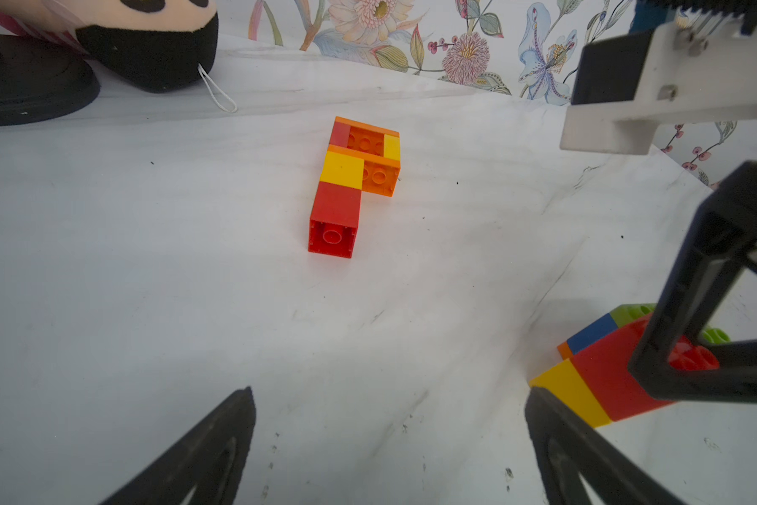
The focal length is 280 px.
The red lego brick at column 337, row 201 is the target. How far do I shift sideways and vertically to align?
Move 0.038 m left and 0.024 m up to align with the red lego brick at column 337, row 201.
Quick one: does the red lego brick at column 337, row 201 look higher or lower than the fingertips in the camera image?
The red lego brick at column 337, row 201 is higher in the camera image.
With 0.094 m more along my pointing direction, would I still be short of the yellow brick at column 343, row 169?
Yep.
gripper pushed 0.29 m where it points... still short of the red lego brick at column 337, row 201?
Nope.
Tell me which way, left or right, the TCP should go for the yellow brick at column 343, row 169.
Left, as far as I can tell.
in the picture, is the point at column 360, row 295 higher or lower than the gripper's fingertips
The point at column 360, row 295 is higher in the picture.
